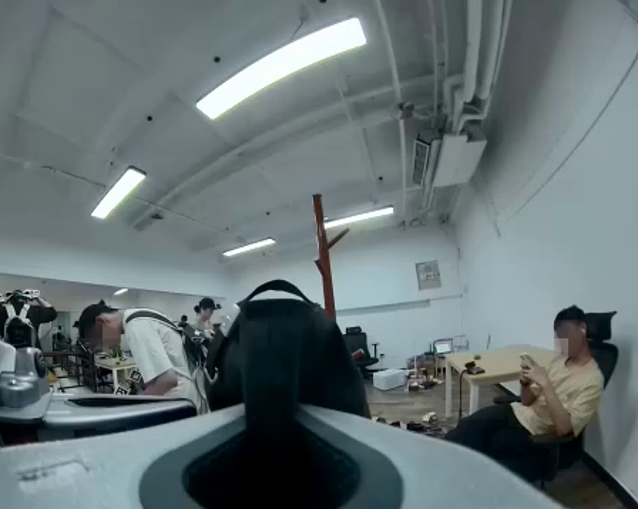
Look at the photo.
The coat rack at x=325, y=263 and the spot at pixel x=393, y=275 sit about 414 cm from each other.
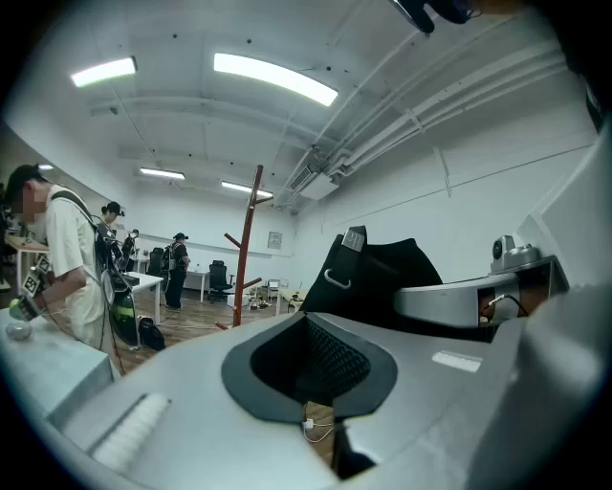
The spot at pixel x=282, y=165 and the spot at pixel x=331, y=146 sit about 128 cm from each other.
